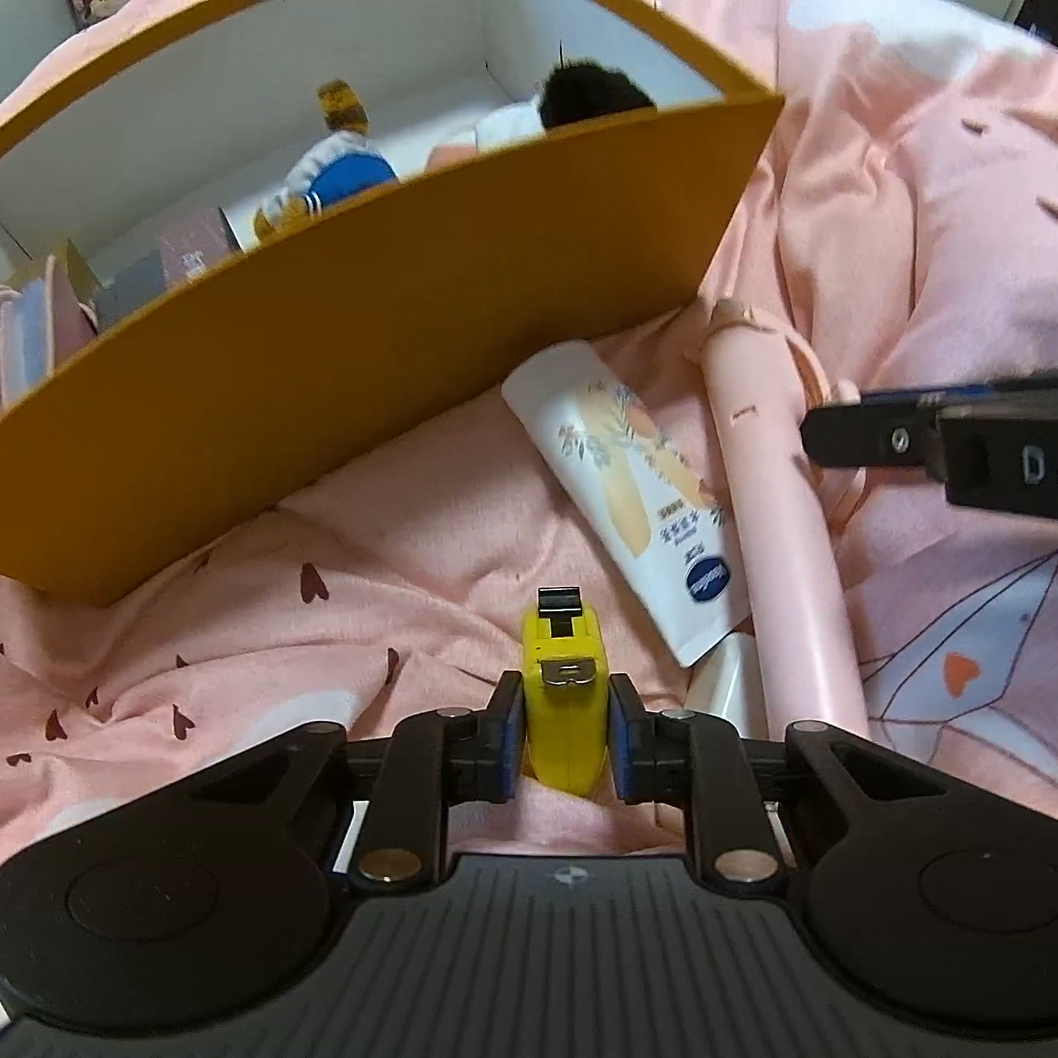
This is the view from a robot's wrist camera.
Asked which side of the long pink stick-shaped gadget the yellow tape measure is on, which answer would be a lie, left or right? right
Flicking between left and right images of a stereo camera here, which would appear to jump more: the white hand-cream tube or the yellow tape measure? the yellow tape measure
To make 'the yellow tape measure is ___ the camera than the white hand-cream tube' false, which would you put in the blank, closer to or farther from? farther from
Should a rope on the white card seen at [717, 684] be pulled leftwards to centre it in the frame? yes
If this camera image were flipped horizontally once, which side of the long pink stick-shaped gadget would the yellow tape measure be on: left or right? right
